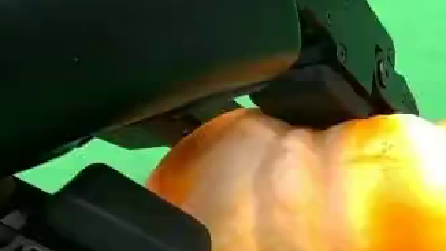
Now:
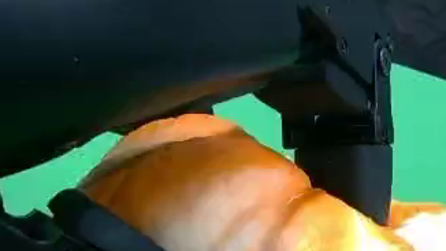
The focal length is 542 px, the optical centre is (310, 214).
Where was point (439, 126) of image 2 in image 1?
out of view
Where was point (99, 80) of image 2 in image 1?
on the gripper
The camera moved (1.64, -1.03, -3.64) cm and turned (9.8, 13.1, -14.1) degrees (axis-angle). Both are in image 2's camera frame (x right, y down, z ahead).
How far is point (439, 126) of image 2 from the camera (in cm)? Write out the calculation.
Same point in image 1: out of view, so can't triangulate
Depth by eye ≈ 43.6 cm
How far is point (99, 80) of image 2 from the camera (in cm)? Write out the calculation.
Same point in image 1: it moves with the camera, so can't triangulate
Depth by eye ≈ 6.3 cm
